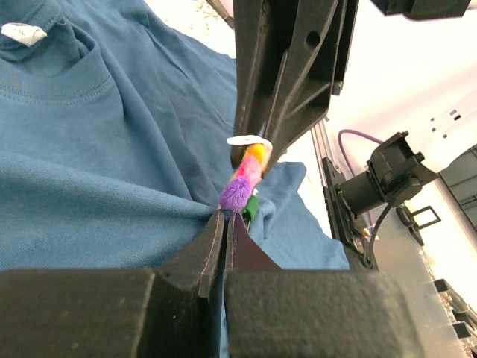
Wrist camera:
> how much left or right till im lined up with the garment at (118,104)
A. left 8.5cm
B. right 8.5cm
A
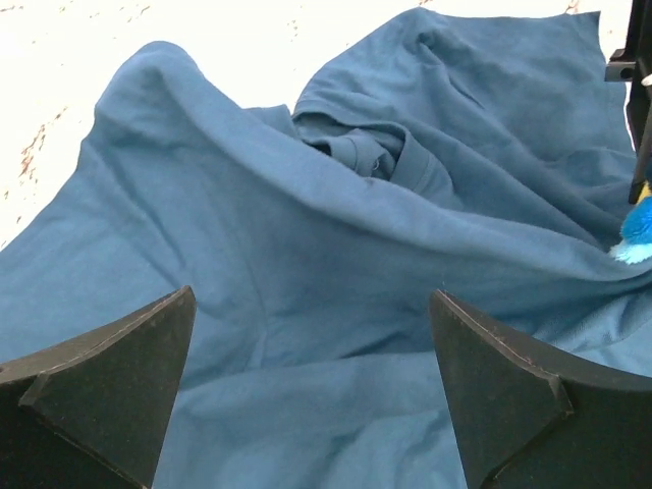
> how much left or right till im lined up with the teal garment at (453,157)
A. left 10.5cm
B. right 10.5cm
B
